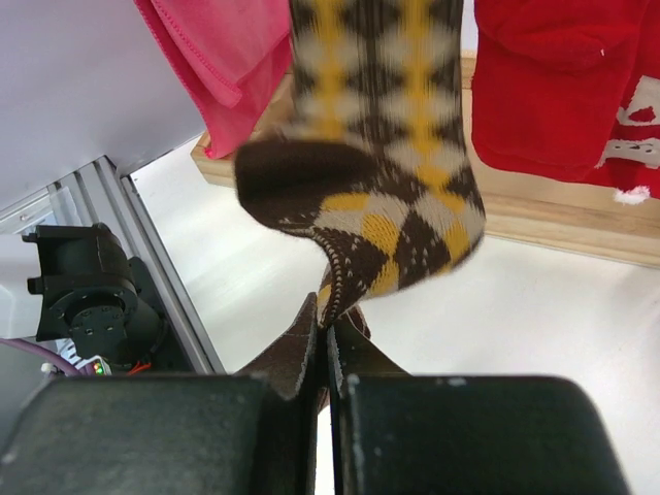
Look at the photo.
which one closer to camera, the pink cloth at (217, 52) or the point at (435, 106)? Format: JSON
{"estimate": "point at (435, 106)"}

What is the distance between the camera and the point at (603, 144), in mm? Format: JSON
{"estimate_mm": 232}

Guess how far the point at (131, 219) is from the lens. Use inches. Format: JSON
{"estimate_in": 20.1}

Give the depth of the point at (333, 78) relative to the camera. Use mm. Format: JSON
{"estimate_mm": 138}

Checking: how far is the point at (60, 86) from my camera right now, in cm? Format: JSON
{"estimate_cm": 49.7}

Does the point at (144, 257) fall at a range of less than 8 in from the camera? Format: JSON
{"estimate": false}

